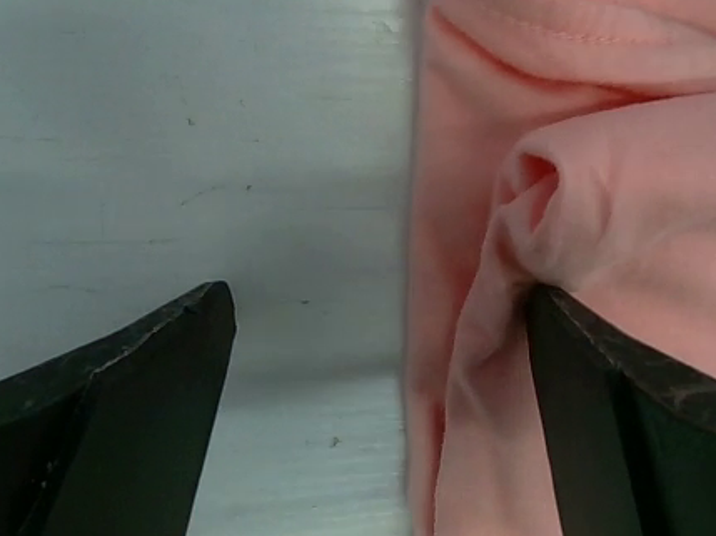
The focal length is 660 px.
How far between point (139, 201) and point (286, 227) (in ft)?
0.11

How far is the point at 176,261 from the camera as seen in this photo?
151 mm

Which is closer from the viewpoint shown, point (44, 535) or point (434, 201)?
point (44, 535)

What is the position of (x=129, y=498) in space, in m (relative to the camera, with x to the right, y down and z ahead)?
(-0.034, 0.034, 0.101)

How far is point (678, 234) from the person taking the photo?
0.473 ft

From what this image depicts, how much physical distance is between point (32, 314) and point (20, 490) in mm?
87

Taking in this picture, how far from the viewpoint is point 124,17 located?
132mm

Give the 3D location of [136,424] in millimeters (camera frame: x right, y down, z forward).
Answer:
(-33, 24, 103)

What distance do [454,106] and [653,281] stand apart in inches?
2.48

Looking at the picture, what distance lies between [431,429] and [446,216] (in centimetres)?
5.6

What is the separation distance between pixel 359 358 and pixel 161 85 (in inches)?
3.07

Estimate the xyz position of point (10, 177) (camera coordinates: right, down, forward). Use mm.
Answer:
(-73, -19, 140)

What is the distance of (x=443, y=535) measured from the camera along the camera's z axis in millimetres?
170

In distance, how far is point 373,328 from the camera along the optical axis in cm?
16.2

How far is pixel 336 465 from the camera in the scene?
0.17 metres

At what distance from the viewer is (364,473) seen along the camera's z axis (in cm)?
17.6

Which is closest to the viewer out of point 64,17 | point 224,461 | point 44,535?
point 44,535

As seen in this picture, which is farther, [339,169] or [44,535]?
[339,169]

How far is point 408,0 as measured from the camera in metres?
0.14

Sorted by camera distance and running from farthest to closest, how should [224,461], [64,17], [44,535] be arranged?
[224,461] > [64,17] > [44,535]

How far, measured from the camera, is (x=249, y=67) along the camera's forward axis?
0.14m

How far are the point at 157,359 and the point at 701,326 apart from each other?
0.13m

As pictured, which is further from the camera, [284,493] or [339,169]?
[284,493]
